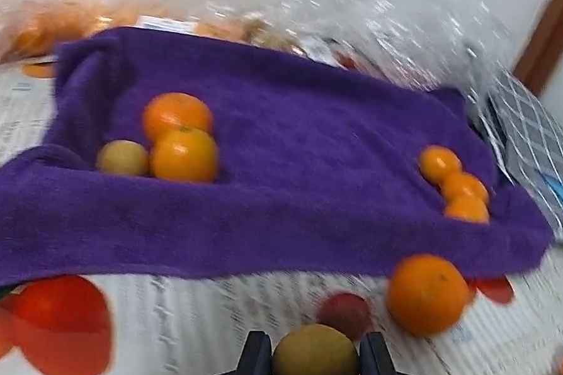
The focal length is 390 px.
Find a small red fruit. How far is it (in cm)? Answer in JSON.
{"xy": [344, 314], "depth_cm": 15.9}
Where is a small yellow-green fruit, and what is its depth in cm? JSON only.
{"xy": [315, 365], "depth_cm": 10.9}
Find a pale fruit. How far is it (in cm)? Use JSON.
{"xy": [122, 158], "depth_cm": 16.8}
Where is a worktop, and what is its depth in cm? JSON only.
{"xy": [208, 311], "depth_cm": 15.7}
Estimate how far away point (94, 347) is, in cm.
12.3
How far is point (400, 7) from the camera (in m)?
0.383
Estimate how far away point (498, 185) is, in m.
0.306
